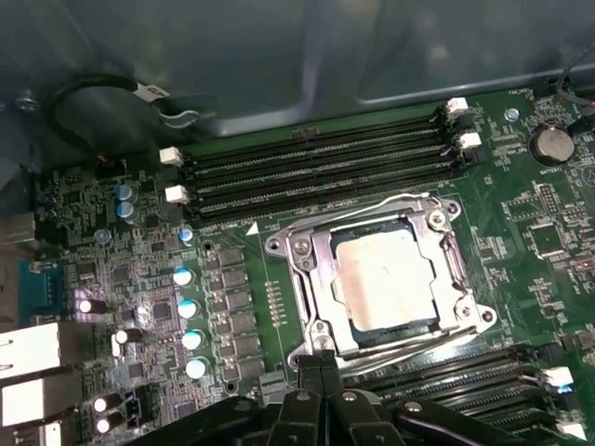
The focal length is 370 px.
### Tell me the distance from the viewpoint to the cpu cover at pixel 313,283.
0.174 metres

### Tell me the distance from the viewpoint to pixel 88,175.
0.189 metres

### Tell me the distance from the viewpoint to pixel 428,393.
0.166 metres

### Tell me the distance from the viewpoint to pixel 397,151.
0.197 metres

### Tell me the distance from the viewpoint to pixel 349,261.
0.175 metres

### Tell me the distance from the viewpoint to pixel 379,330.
0.171 metres

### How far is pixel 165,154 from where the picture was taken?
0.174 metres

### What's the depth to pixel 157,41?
0.132 metres

